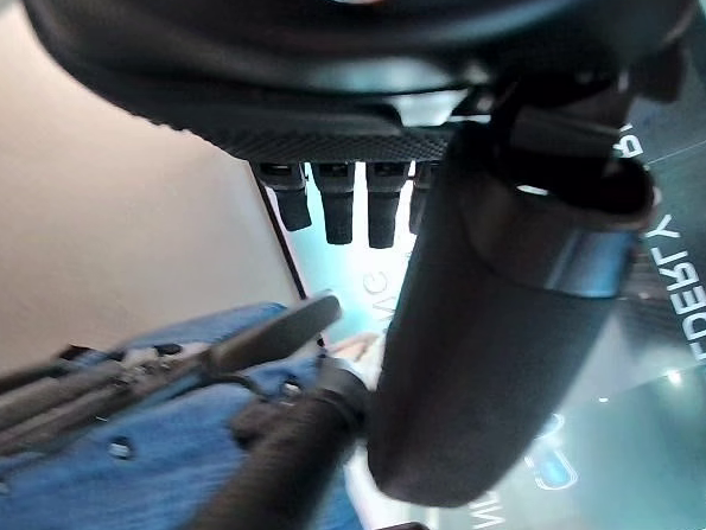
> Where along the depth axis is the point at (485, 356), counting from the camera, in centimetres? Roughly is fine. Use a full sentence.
The point at (485, 356) sits 6 cm from the camera.
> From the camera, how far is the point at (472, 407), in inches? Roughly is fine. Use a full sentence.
Measured from the camera, the point at (472, 407) is 3 in away.
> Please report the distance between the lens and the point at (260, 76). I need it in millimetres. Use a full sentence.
Looking through the camera, the point at (260, 76) is about 54 mm away.
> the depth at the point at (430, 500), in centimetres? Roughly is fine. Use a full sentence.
The camera is separated from the point at (430, 500) by 9 cm.
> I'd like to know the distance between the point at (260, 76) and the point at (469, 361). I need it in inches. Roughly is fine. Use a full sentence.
The estimated distance from the point at (469, 361) to the point at (260, 76) is 2 in.
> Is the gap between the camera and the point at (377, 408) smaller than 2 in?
No
